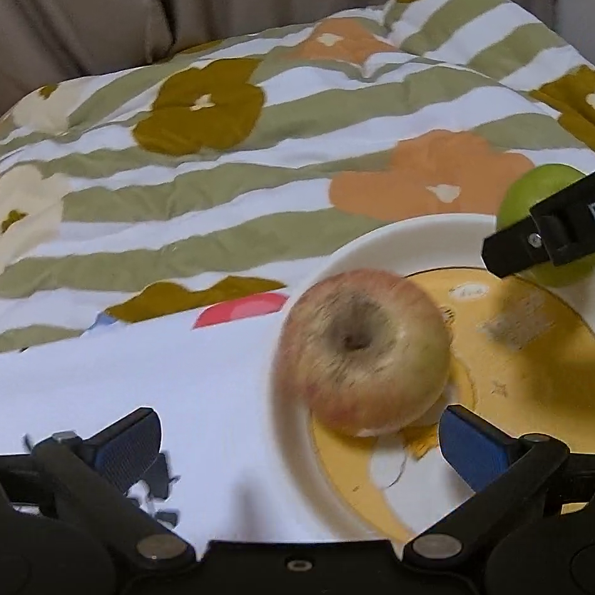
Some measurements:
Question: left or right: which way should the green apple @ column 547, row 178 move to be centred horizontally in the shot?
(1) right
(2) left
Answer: 2

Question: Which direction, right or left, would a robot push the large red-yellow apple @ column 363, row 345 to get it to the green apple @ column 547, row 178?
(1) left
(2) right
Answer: 2

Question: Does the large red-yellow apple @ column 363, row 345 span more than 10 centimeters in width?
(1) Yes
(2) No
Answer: 2

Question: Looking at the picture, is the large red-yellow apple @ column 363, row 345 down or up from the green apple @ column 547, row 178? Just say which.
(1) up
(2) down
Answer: 2

